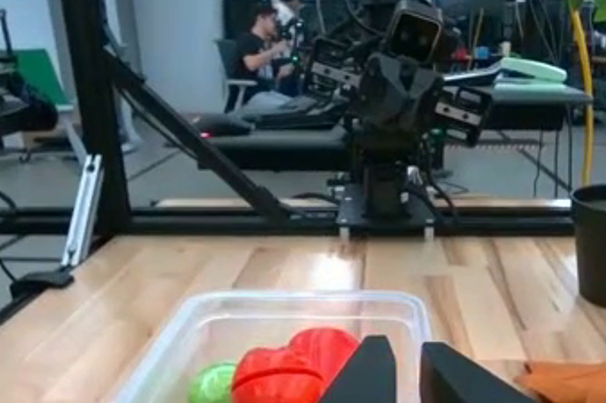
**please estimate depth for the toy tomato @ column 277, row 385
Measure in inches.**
Approximately 12.7 inches.

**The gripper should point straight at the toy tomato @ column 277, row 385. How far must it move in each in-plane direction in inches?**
Needs 1.9 inches to the left and 4.7 inches down to point at the toy tomato @ column 277, row 385.

